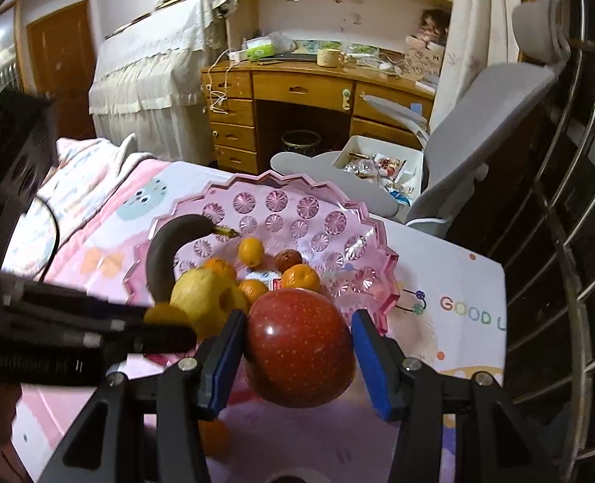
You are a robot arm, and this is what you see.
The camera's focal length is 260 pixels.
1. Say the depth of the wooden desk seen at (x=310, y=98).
0.990 meters.
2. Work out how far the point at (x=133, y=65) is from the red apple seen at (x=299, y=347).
2.037 meters.
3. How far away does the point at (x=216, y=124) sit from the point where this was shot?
1.314 meters.
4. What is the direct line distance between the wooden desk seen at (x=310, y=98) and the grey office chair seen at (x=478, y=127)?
0.822 meters.
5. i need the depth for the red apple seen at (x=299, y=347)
0.099 meters.
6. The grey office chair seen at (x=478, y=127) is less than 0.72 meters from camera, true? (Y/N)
Y.
